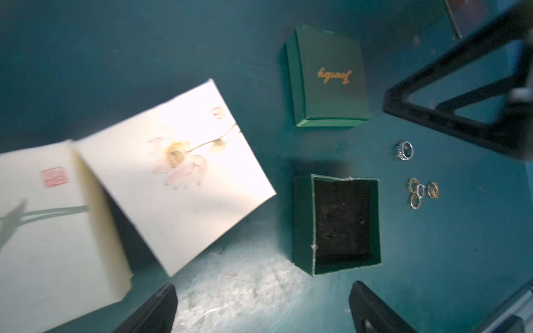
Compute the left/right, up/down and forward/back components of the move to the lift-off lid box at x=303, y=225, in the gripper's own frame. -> right: 3.6 cm, down: 2.5 cm and forward: 6.9 cm
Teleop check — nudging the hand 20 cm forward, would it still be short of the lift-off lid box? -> nope
